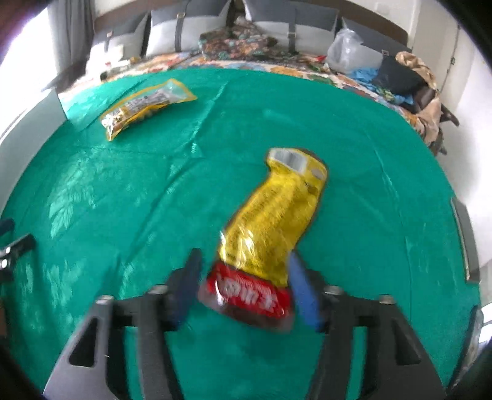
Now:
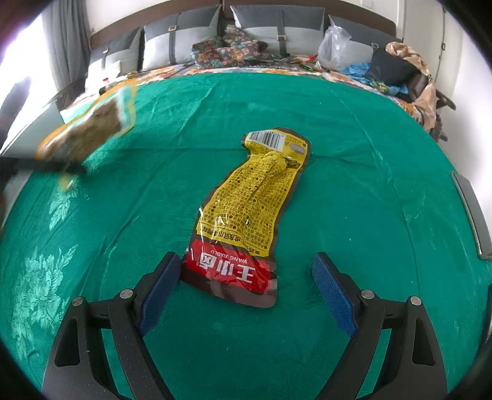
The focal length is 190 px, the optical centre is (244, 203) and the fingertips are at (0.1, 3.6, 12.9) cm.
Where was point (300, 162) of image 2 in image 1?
[319, 188]
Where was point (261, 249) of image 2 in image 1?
[281, 279]
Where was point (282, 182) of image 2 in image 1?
[304, 211]
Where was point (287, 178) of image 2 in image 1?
[308, 207]
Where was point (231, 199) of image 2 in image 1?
[256, 226]
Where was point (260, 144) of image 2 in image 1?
[284, 166]
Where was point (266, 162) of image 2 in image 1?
[289, 187]
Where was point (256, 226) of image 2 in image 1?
[279, 256]
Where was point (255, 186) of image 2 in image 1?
[280, 215]
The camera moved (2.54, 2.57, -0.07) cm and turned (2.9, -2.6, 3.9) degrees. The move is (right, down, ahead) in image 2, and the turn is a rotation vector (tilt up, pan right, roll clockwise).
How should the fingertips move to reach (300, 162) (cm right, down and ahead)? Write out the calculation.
In image 1: (319, 188)
Lens distortion: small
Corrected for the turn = (319, 188) rotated by (-2.9, 2.6, -3.9) degrees = (328, 192)
Shift in y = 192 - 162 = 30 px
Pixels from centre = 192 - 203 = -11 px
Depth = (focal length * move down - pixels from centre * move ahead) / shift = (190 * 2.57 - (-11) * (-0.07)) / 30 = (488.3 - 0.77) / 30 = 487.53 / 30 = 16.3 cm
Right of the camera ≈ 5.0 cm
Down from the camera ≈ -3.7 cm
From the fingertips = (right, down, depth) - fingertips = (5.0, -3.7, 16.3) - (0.1, 3.6, 12.9) = (4.9, -7.3, 3.4) cm
Between the fingers? no
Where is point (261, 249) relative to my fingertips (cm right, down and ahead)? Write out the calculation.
In image 1: (281, 279)
Lens distortion: too large to triangulate
Depth ≈ 11.6 cm
Right of the camera = (x - centre x) * depth / focal length = (261 - 244) * 11.6 / 190 = 1.0 cm
Down from the camera = (y - centre y) * depth / focal length = (249 - 203) * 11.6 / 190 = 2.8 cm
From the fingertips = (right, down, depth) - fingertips = (1.0, 2.8, 11.6) - (0.1, 3.6, 12.9) = (0.9, -0.8, -1.3) cm
Between the fingers? maybe
